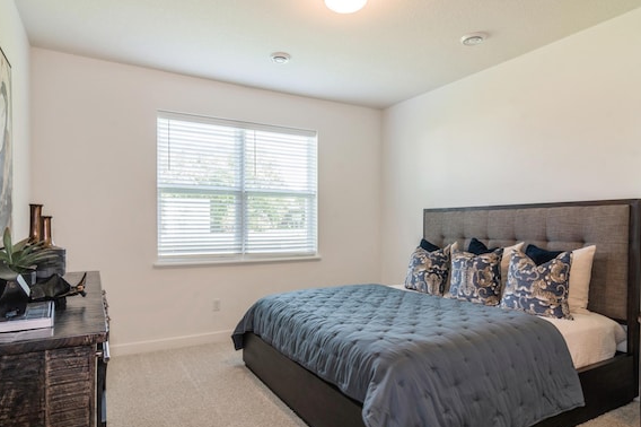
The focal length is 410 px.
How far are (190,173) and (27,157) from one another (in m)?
1.29

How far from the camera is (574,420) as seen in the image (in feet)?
7.63

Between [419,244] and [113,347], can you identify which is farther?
[419,244]

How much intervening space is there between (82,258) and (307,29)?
105 inches

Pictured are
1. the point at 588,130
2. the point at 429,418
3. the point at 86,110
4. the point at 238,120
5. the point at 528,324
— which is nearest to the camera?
the point at 429,418

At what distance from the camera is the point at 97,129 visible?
11.8ft

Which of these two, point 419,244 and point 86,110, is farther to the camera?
point 419,244

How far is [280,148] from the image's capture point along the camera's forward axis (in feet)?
14.7

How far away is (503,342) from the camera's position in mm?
2127

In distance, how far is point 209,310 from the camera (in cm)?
404

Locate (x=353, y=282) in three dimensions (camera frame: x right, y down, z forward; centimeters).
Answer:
(40, 83, 487)

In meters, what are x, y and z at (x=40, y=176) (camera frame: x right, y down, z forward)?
(-2.32, -0.30, 3.38)

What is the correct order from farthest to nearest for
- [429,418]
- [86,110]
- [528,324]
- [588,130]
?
[86,110] → [588,130] → [528,324] → [429,418]

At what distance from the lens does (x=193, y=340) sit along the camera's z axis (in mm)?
3936

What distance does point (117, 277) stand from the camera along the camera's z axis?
364 cm

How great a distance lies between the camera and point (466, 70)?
3.74 m

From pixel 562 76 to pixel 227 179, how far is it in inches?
122

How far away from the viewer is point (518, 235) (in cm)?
331

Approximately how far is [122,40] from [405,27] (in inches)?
85.3

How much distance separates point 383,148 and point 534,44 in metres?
2.16

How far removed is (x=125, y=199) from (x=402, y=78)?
112 inches

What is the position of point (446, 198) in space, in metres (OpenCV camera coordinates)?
(1.29, -0.16, 4.15)
